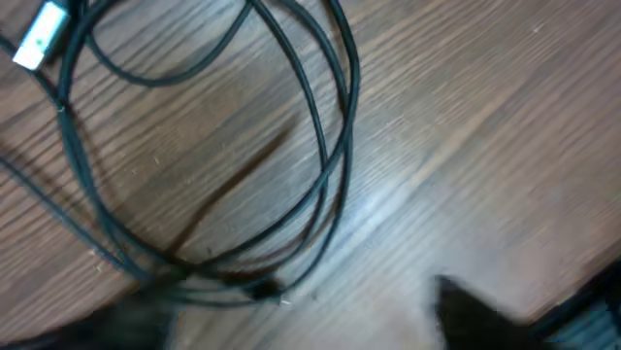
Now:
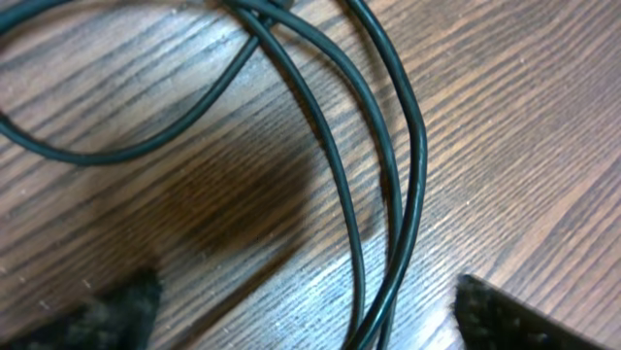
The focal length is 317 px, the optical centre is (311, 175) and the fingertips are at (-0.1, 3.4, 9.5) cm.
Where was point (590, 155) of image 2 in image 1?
[500, 82]
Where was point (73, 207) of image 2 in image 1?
[146, 113]
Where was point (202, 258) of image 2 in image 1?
[222, 146]
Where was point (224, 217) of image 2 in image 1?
[236, 120]
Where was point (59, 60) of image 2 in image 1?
[133, 21]
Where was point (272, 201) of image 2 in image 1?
[266, 111]
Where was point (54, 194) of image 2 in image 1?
[136, 105]
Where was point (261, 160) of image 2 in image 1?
[258, 84]
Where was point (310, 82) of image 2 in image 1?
[288, 31]
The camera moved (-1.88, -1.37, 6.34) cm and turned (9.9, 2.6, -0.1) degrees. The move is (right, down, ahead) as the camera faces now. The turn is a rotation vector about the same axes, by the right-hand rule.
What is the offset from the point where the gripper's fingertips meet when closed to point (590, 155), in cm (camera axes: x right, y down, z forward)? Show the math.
Match in image 1: (500, 82)
Lens distortion: small
Corrected for the turn = (500, 82) rotated by (-9.9, -2.6, 0.1) degrees = (475, 141)
Shift in x = 475 - 590 = -115 px
Pixels from centre = 475 - 311 = 164 px
Depth = (focal length · move right - pixels from centre · move ahead) / shift = (317 · (-1.88) - 164 · 6.34) / (-115) = (-595.96 - 1039.76) / (-115) = -1635.72 / (-115) = 14.2 cm
Right of the camera ≈ 12.7 cm
Down from the camera ≈ -0.9 cm
Offset = (right, down, depth) - fingertips = (12.7, -0.9, 14.2) - (-0.1, 3.4, 9.5) = (12.8, -4.3, 4.7) cm
Between the fingers? no
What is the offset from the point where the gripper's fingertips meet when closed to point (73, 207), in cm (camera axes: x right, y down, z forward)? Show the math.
Match in image 1: (146, 113)
Lens distortion: small
Corrected for the turn = (146, 113) rotated by (-9.9, -2.6, 0.1) degrees = (131, 167)
Shift in x = 131 - 73 = 58 px
Pixels from centre = 131 - 311 = -180 px
Depth = (focal length · move right - pixels from centre · move ahead) / shift = (317 · (-1.88) - (-180) · 6.34) / 58 = (-595.96 - (-1141.2)) / 58 = 545.24 / 58 = 9.4 cm
Right of the camera ≈ -7.2 cm
Down from the camera ≈ 1.0 cm
Offset = (right, down, depth) - fingertips = (-7.2, 1.0, 9.4) - (-0.1, 3.4, 9.5) = (-7.1, -2.4, -0.1) cm
Between the fingers? no
